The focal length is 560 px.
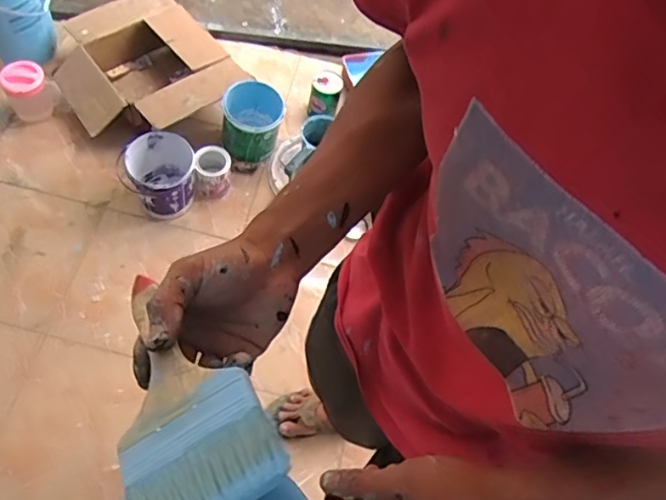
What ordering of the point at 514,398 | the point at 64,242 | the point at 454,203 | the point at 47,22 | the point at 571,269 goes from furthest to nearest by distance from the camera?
the point at 47,22, the point at 64,242, the point at 514,398, the point at 454,203, the point at 571,269

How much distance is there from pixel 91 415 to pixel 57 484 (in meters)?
0.162

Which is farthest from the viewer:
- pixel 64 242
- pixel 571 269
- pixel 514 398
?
pixel 64 242

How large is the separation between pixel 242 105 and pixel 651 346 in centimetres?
152.1

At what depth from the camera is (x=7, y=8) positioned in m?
1.546

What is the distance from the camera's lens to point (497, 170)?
11.74 inches

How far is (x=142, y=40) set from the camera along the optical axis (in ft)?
5.784

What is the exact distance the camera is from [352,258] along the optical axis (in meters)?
0.618

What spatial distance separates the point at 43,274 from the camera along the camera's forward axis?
1.467 meters

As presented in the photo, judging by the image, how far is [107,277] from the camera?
1.484 meters

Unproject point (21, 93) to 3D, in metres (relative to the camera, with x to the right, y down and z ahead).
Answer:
(-0.894, -0.448, 1.560)

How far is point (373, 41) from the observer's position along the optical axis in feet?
6.398

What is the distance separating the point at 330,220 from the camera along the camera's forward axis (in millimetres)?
458

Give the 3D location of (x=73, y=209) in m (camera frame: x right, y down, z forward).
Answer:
(-0.757, -0.118, 1.596)

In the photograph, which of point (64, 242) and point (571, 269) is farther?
point (64, 242)

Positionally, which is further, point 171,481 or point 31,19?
point 31,19

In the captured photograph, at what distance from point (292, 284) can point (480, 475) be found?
0.190 m

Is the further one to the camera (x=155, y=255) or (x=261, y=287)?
(x=155, y=255)

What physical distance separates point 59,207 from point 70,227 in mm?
83

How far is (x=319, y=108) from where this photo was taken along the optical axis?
5.832ft

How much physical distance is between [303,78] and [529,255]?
1.657 m

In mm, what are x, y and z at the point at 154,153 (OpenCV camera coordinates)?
(-493, -266, 1522)

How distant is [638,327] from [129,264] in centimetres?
145.9
